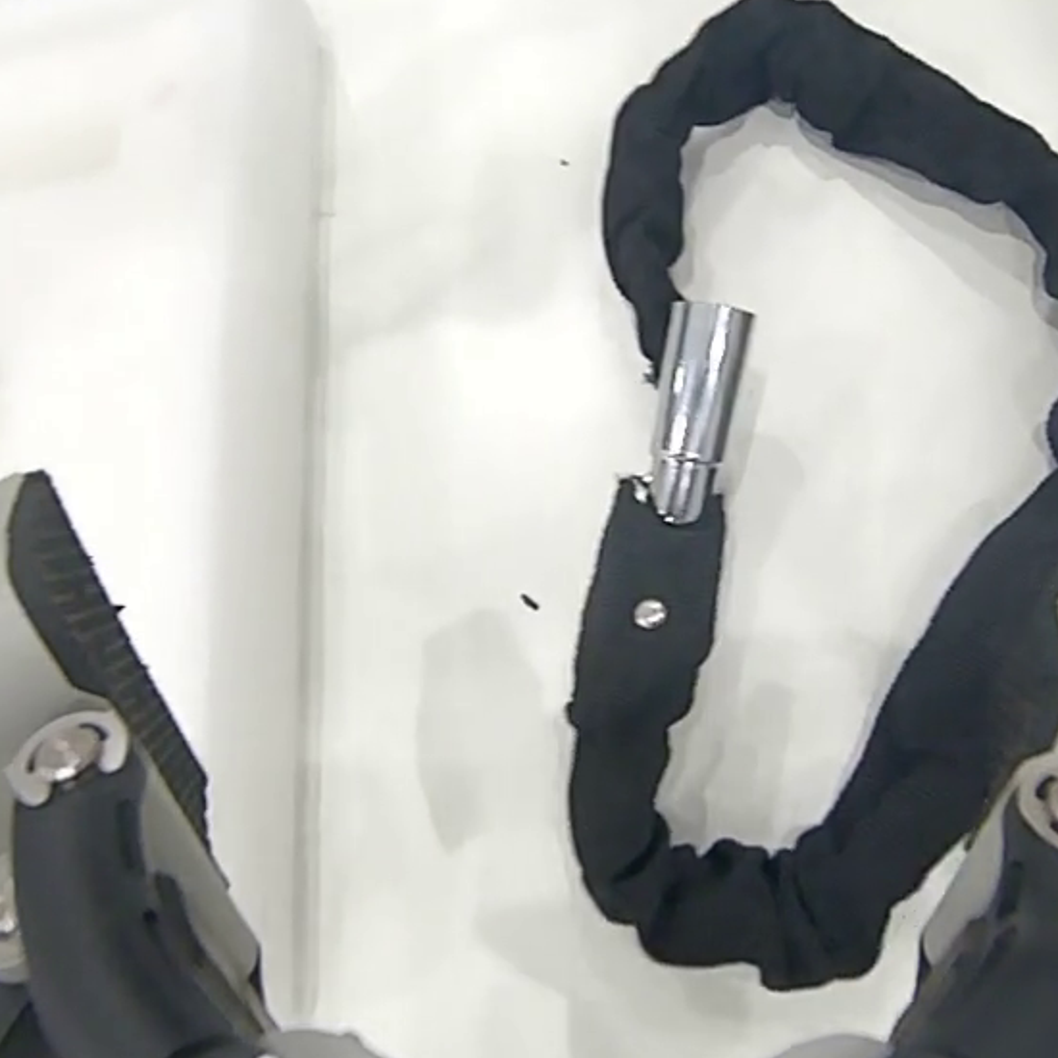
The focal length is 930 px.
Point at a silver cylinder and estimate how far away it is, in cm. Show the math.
Position in the image: (693, 399)
Edges: (673, 524), (713, 303)
Apparent span = √((713 - 673)² + (524 - 303)²) = 225 px
True span ≈ 4.8 cm
Depth = focal length × true span / apparent span = 930 × 4.8 / 225 = 19.8 cm
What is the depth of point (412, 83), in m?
0.29
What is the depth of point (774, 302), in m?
0.24
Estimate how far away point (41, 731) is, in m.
0.08
